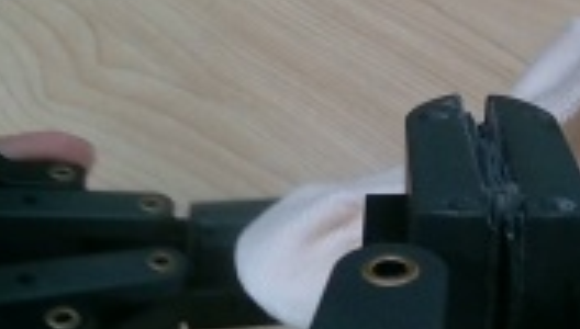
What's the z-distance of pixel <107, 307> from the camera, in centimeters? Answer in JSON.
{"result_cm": 11.0}
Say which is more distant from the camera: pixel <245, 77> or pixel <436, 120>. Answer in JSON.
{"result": "pixel <245, 77>"}
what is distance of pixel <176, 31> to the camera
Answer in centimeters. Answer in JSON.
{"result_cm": 31.9}
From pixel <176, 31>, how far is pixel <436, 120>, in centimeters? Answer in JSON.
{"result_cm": 23.7}
